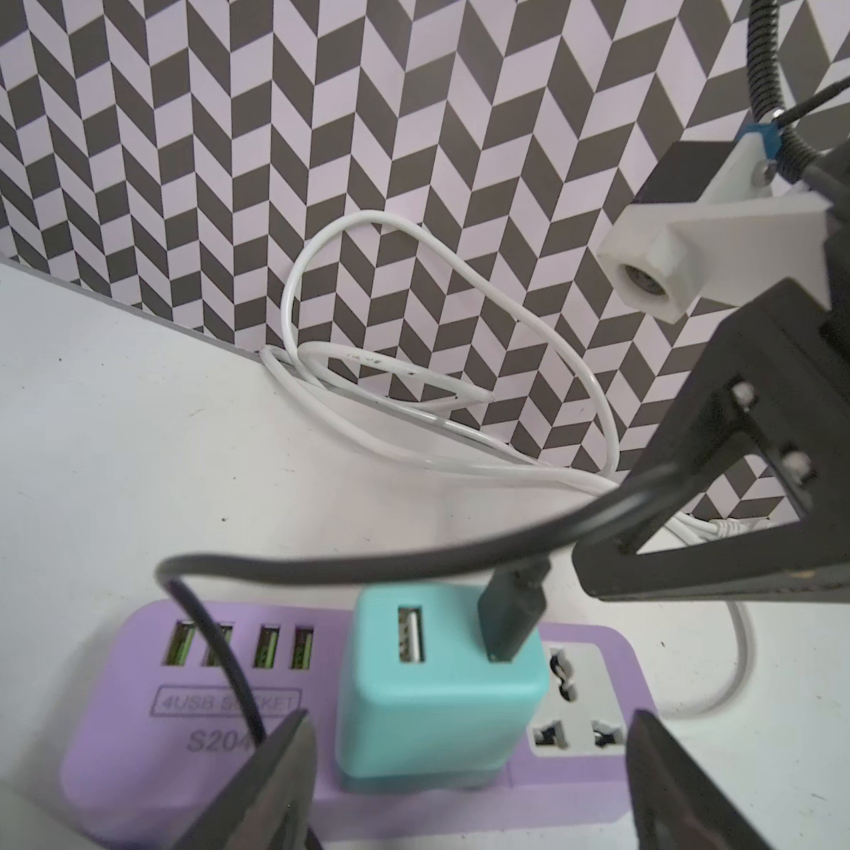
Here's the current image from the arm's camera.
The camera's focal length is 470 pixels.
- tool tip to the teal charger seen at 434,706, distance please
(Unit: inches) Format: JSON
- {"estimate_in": 0.1}
